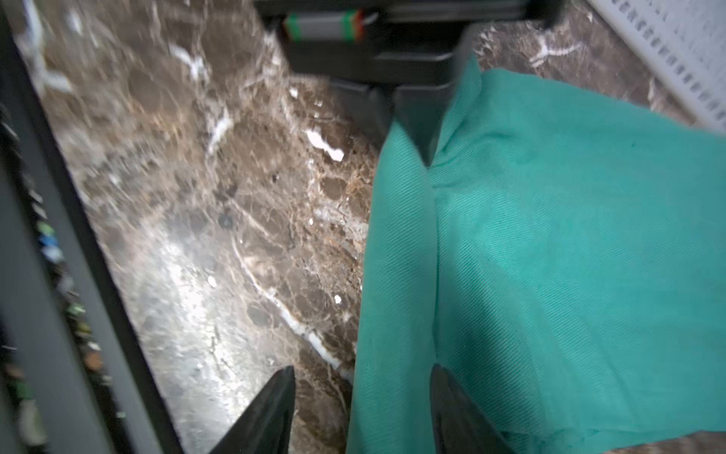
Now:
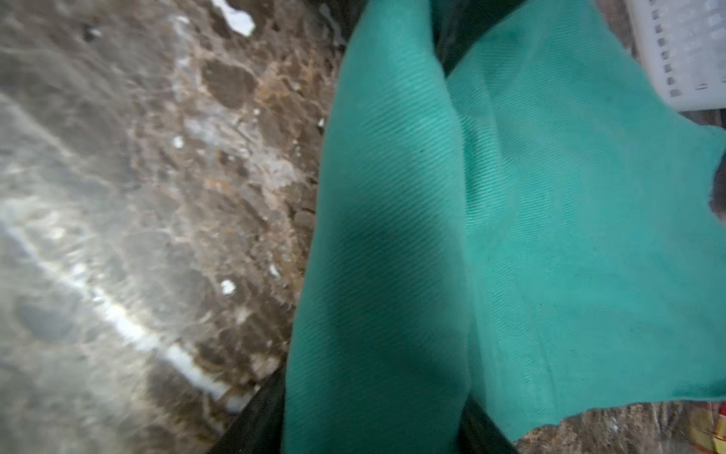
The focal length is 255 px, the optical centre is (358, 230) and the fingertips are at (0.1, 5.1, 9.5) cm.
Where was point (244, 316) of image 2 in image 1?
[347, 317]
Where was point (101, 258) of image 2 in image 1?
[279, 284]
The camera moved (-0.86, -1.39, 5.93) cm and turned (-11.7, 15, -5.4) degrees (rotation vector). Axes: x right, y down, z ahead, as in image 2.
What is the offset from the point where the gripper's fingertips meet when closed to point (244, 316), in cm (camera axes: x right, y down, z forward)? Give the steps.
Match in image 1: (347, 317)
Lens distortion: small
Corrected for the turn = (347, 317) rotated by (11.7, -15, 5.4) degrees = (274, 260)
Disparity in y = 260 - 316 = -56 px
Pixels from centre = 260 - 230 = 30 px
Depth = (focal length * move down - pixels from centre * move ahead) / disparity = (255 * (-1.39) - 30 * 5.93) / (-56) = (-354.45 - 177.9) / (-56) = -532.35 / (-56) = 9.5 cm
Right of the camera ~ -4.3 cm
Down from the camera ~ 3.0 cm
Offset = (right, down, depth) - fingertips = (-4.3, 3.0, 9.5) - (0.1, 5.1, 9.5) = (-4.4, -2.1, 0.0) cm
Would closing now pinch that exact spot? no
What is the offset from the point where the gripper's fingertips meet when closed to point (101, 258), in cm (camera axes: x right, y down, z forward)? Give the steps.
Match in image 1: (279, 284)
Lens distortion: small
Corrected for the turn = (279, 284) rotated by (11.7, -15, 5.4) degrees = (197, 223)
Disparity in x = 197 - 101 = 96 px
Pixels from centre = 197 - 358 = -161 px
Depth = (focal length * move right - pixels from centre * move ahead) / disparity = (255 * (-0.86) - (-161) * 5.93) / 96 = (-219.3 - (-954.73)) / 96 = 735.43 / 96 = 7.7 cm
Right of the camera = (x - centre x) * depth / focal length = (101 - 358) * 7.7 / 255 = -7.8 cm
Down from the camera = (y - centre y) * depth / focal length = (258 - 230) * 7.7 / 255 = 0.8 cm
Offset = (right, down, depth) - fingertips = (-7.8, 0.8, 7.7) - (0.1, 5.1, 9.5) = (-7.9, -4.3, -1.8) cm
Would closing now pinch that exact spot? no
